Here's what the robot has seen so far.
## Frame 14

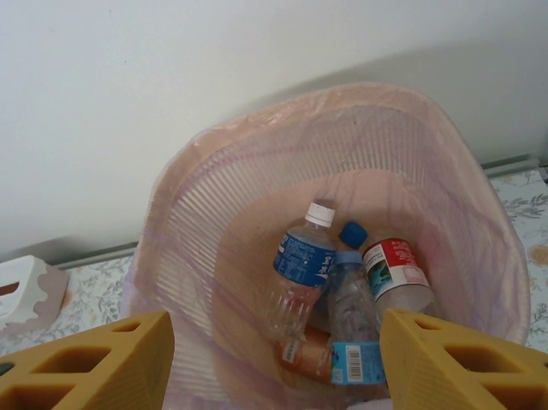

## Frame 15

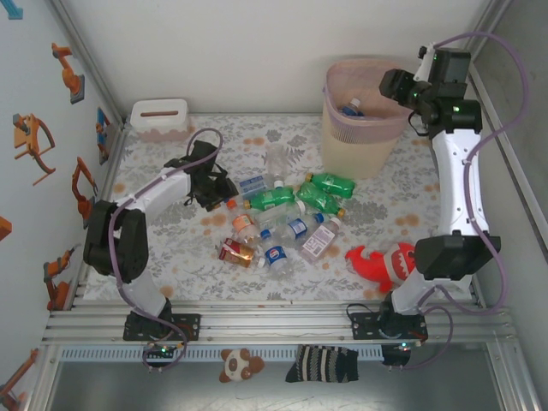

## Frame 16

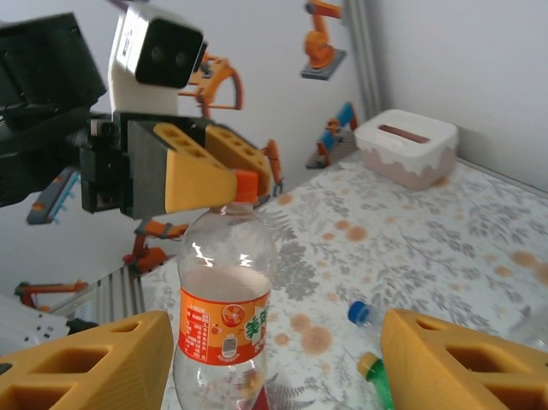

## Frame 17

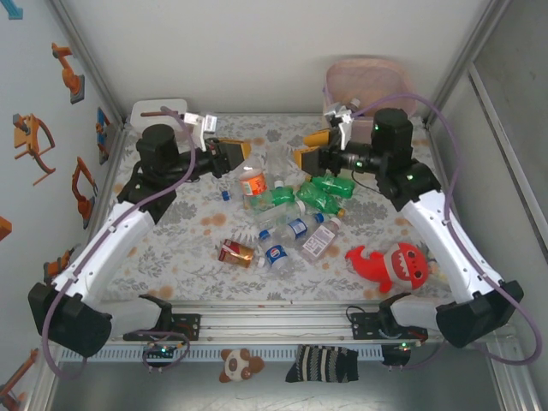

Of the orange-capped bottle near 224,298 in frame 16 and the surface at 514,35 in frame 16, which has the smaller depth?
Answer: the orange-capped bottle near 224,298 in frame 16
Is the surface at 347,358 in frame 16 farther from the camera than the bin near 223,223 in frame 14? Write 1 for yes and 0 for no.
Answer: 1
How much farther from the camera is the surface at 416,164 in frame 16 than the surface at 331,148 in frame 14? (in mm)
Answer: 297mm
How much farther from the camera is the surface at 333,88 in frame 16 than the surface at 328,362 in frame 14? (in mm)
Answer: 434mm
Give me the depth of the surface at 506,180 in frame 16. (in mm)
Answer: about 617mm
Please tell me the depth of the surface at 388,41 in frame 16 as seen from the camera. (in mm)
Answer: about 789mm
